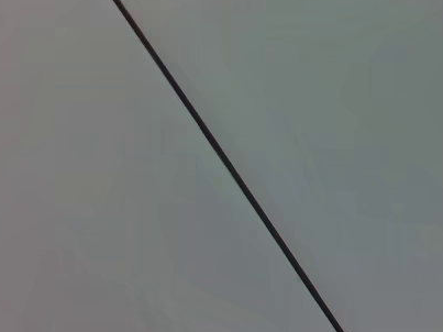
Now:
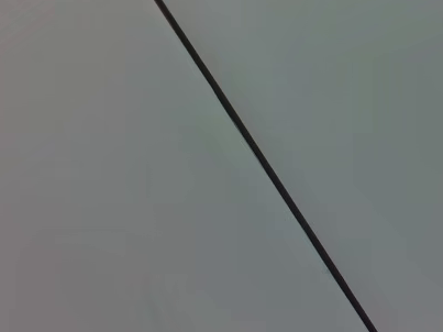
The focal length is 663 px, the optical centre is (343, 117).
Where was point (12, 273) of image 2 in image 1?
[23, 290]
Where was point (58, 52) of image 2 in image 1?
[63, 95]
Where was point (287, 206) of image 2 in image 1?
[264, 225]
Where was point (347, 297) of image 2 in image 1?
[318, 303]
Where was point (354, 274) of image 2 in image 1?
[323, 283]
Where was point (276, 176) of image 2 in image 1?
[254, 199]
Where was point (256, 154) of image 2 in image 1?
[237, 180]
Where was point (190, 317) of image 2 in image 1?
[181, 324]
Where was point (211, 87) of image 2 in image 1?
[197, 123]
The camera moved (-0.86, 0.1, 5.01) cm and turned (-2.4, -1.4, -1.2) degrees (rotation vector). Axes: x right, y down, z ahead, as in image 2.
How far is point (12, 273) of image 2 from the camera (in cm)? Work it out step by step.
Same point in image 1: (23, 290)
Lens distortion: small
With the camera's turn undone = (23, 290) rotated by (2.4, 1.4, 1.2) degrees = (43, 252)
Shift in x = 43 - 12 = 31 px
Pixels from centre = 43 - 343 = -300 px
Depth = (focal length * move right - pixels from centre * move ahead) / shift = (663 * (-0.86) - (-300) * 5.01) / 31 = (-570.18 - (-1503)) / 31 = 932.82 / 31 = 30.1 cm
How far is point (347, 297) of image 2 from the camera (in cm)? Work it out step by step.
Same point in image 1: (318, 303)
Lens distortion: small
With the camera's turn undone = (318, 303) rotated by (2.4, 1.4, 1.2) degrees = (331, 273)
Shift in y = 273 - 297 = -24 px
Pixels from centre = 273 - 117 = 156 px
Depth = (focal length * move down - pixels from centre * move ahead) / shift = (663 * 0.1 - 156 * 5.01) / (-24) = (66.3 - 781.56) / (-24) = -715.26 / (-24) = 29.8 cm
